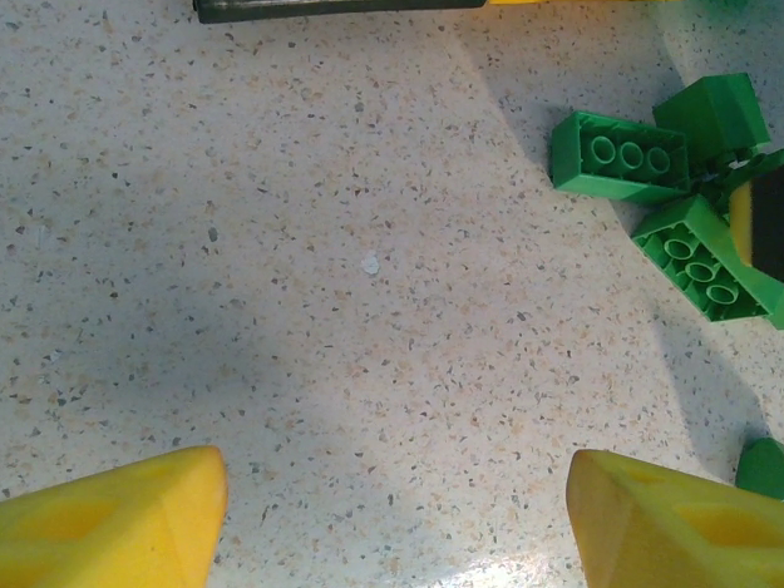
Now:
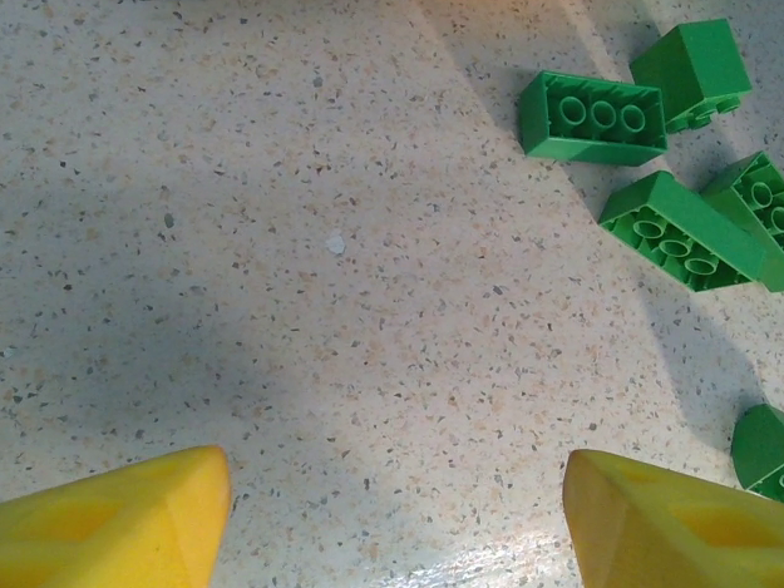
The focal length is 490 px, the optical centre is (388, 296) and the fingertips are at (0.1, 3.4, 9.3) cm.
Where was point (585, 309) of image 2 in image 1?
[602, 338]
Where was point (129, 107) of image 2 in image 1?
[180, 122]
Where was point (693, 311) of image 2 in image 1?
[703, 344]
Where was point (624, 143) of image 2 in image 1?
[649, 184]
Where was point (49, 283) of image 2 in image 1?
[96, 291]
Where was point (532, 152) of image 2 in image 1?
[561, 186]
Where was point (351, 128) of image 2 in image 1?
[389, 153]
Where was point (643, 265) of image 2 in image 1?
[659, 298]
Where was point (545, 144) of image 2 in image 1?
[575, 180]
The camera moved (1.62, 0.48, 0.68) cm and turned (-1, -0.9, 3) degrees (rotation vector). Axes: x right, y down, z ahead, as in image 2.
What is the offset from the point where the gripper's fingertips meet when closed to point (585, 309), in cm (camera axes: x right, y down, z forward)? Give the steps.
In image 1: (602, 338)
Lens distortion: small
Corrected for the turn = (602, 338) rotated by (1, 0.9, -3) degrees = (613, 318)
Disparity in x = 613 − 585 = 28 px
Pixels from centre = 613 − 388 = 225 px
Depth = (focal length × move right − pixels from centre × move ahead) / disparity = (490 × 1.62 − 225 × 0.68) / 28 = (793.8 − 153) / 28 = 640.8 / 28 = 22.9 cm
Right of the camera = (x − centre x) × depth / focal length = (585 − 388) × 22.9 / 490 = 9.2 cm
Down from the camera = (y − centre y) × depth / focal length = (309 − 296) × 22.9 / 490 = 0.6 cm
From the fingertips = (right, down, depth) − fingertips = (9.2, 0.6, 22.9) − (0.1, 3.4, 9.3) = (9.1, -2.8, 13.6) cm
If I closed now, would that point be between the fingertips? no
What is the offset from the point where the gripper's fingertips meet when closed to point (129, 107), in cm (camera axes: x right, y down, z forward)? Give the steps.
In image 1: (180, 122)
Lens distortion: small
Corrected for the turn = (180, 122) rotated by (1, 0.9, -3) degrees = (179, 124)
Disparity in x = 179 − 129 = 50 px
Pixels from centre = 179 − 388 = -209 px
Depth = (focal length × move right − pixels from centre × move ahead) / disparity = (490 × 1.62 − (-209) × 0.68) / 50 = (793.8 − (-142.12)) / 50 = 935.92 / 50 = 18.7 cm
Right of the camera = (x − centre x) × depth / focal length = (129 − 388) × 18.7 / 490 = -9.9 cm
Down from the camera = (y − centre y) × depth / focal length = (107 − 296) × 18.7 / 490 = -7.2 cm
From the fingertips = (right, down, depth) − fingertips = (-9.9, -7.2, 18.7) − (0.1, 3.4, 9.3) = (-10.0, -10.6, 9.4) cm
If I closed now, would that point be between the fingertips? no
